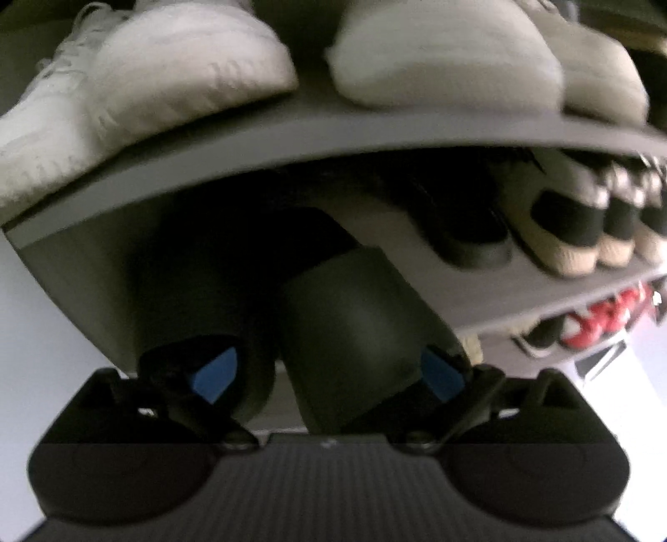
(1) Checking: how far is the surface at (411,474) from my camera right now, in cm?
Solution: 4.9 centimeters
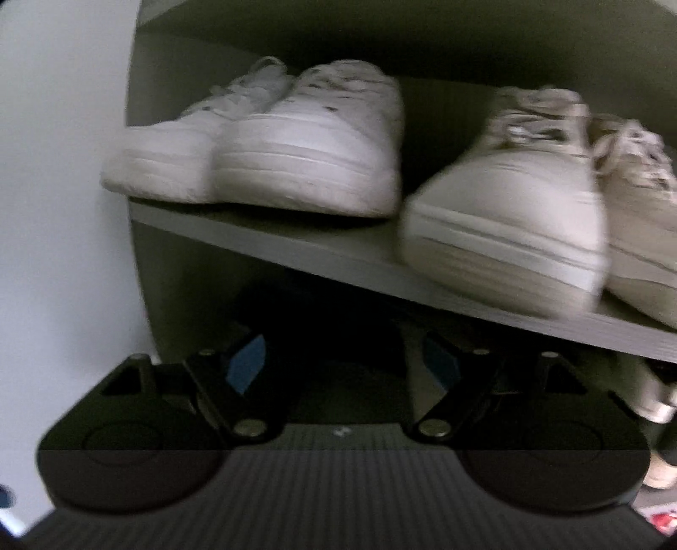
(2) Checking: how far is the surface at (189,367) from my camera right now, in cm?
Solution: 8.3 centimeters
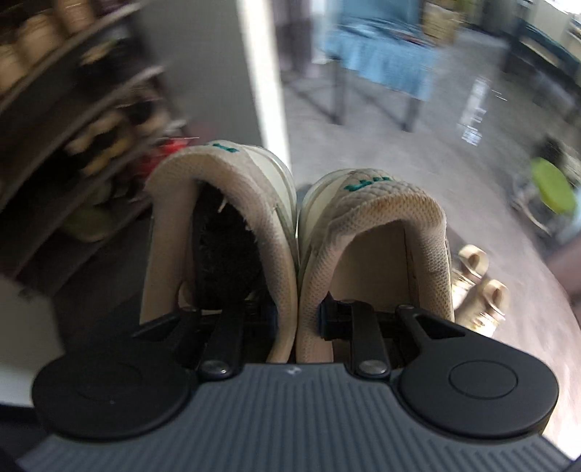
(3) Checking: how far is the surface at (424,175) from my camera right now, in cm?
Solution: 105.0 centimeters
